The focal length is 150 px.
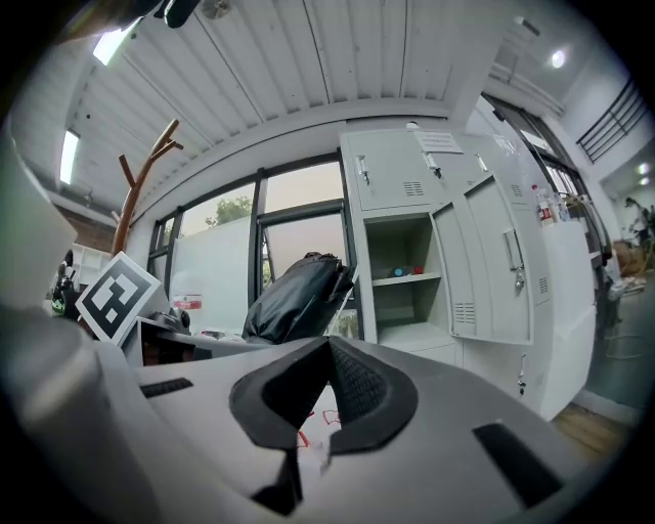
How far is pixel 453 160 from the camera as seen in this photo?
1.638 feet

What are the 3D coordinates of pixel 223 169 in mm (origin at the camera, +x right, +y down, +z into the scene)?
(-1330, -1147, 1564)

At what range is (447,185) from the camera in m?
0.48

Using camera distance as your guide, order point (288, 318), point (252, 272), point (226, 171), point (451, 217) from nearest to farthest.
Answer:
point (288, 318), point (451, 217), point (252, 272), point (226, 171)

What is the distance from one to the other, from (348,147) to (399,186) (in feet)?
0.99

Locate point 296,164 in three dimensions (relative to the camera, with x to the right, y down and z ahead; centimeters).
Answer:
(-37.6, -110.5, 159.5)

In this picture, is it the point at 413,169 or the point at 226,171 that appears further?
the point at 226,171

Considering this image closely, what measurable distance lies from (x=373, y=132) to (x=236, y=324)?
1.83 m

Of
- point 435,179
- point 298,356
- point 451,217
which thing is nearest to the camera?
point 298,356

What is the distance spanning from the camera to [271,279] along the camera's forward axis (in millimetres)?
1413

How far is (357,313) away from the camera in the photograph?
3.736 feet

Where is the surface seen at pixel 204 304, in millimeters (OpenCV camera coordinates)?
(-896, 319, 911)

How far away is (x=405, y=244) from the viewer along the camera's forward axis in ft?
2.80

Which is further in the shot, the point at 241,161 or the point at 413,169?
the point at 241,161

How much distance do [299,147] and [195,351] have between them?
1915 mm

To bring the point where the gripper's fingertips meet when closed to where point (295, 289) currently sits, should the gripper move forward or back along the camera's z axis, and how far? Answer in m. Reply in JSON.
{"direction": "forward", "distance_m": 0.046}

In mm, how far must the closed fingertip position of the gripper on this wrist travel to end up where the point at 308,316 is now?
34

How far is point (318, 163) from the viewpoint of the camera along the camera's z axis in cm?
153.4

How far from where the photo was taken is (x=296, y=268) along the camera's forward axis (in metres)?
0.18

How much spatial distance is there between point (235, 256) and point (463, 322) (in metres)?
1.81

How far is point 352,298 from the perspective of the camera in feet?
3.89

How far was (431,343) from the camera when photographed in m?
0.40

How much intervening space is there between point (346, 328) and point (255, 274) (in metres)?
0.93

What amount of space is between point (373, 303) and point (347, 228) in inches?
35.67

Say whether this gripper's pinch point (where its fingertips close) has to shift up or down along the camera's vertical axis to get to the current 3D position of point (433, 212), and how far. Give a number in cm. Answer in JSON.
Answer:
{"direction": "up", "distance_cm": 21.9}

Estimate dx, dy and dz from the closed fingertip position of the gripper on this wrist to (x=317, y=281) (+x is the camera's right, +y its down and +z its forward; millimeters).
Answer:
(-5, -30, 51)

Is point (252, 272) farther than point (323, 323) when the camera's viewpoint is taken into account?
Yes
